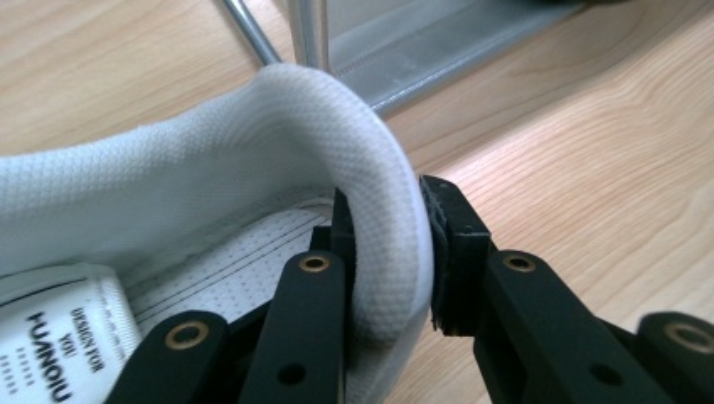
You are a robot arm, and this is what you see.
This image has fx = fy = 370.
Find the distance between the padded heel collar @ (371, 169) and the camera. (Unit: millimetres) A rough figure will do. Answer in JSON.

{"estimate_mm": 76}

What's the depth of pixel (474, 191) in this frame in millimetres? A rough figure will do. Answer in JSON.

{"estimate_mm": 162}

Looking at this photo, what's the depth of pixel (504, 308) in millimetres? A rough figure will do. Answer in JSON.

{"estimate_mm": 65}

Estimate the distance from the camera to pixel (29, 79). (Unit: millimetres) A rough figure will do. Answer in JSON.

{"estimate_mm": 161}

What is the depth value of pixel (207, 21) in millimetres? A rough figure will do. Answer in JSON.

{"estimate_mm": 176}

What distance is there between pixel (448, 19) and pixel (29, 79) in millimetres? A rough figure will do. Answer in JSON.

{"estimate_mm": 196}

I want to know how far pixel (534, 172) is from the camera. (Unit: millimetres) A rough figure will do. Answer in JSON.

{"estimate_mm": 167}

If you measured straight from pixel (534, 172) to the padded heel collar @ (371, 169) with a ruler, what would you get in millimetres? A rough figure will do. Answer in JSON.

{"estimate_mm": 120}

